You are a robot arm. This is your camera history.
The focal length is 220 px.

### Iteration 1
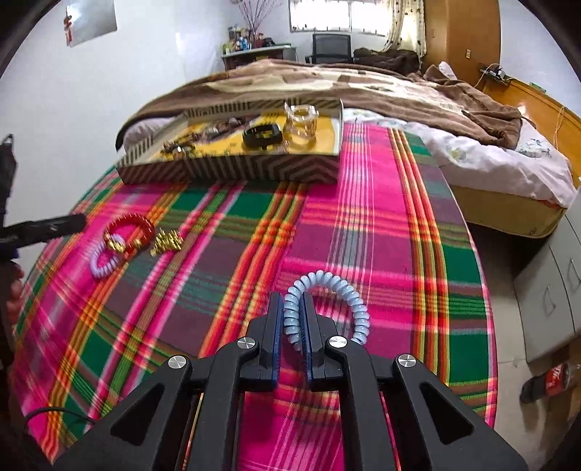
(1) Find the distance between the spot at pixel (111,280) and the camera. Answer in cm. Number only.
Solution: 16.2
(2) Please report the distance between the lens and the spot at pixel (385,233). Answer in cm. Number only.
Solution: 17.2
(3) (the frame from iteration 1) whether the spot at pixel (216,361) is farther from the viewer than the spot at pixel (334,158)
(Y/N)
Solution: N.
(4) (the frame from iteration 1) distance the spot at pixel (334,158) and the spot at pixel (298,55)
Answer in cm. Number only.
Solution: 266.7

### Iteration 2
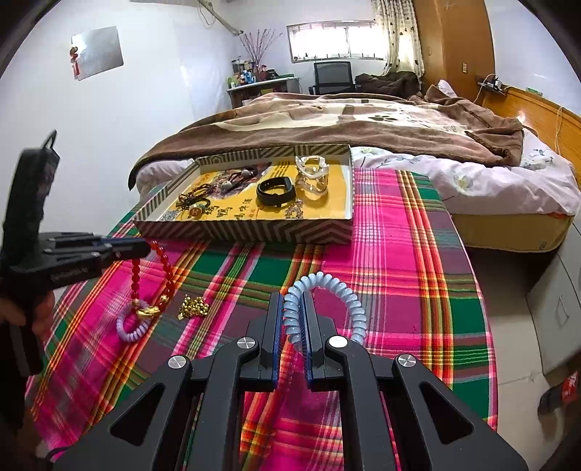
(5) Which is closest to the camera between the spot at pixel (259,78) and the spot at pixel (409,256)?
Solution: spot at pixel (409,256)
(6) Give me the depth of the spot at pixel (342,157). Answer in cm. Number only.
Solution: 38.2
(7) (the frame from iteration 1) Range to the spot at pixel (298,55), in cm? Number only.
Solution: 187.3
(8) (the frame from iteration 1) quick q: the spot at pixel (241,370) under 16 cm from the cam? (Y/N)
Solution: Y.
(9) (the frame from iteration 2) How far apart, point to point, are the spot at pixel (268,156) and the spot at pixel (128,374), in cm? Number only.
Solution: 41.9
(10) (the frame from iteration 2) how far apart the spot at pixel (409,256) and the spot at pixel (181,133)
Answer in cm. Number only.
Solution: 95.6
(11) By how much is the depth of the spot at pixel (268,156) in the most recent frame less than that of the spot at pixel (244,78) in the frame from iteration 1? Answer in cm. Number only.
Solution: 34.5
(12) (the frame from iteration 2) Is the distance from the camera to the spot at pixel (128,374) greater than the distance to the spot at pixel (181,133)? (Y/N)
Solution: N.
